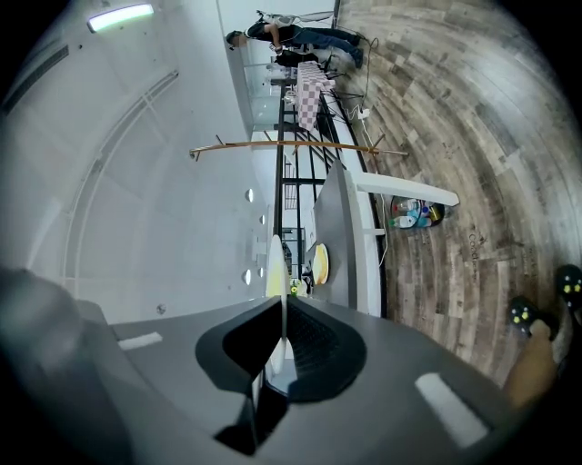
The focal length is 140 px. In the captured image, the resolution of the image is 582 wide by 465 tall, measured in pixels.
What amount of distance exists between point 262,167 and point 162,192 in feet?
12.086

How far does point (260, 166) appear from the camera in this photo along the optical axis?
507.2cm

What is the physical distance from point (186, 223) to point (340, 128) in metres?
3.872

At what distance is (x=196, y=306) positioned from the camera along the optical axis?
9.790 ft

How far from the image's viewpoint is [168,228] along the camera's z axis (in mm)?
2487

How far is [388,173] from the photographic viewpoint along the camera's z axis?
3.301 feet

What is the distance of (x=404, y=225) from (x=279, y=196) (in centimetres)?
106.5

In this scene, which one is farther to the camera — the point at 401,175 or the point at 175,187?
the point at 175,187

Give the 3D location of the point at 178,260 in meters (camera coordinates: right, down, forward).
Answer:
(-2.536, 0.713, 2.700)

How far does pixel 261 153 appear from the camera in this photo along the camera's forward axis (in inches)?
180.81

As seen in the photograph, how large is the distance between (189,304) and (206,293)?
708mm

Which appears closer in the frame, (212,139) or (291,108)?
(291,108)

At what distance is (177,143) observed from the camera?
2443 mm

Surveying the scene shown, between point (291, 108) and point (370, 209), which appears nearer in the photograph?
point (370, 209)

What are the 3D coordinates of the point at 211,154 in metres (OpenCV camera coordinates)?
(-2.348, -2.325, 3.654)

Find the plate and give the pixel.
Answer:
(274, 263)

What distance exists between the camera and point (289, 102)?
1.487 meters

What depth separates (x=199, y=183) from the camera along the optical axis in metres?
3.491
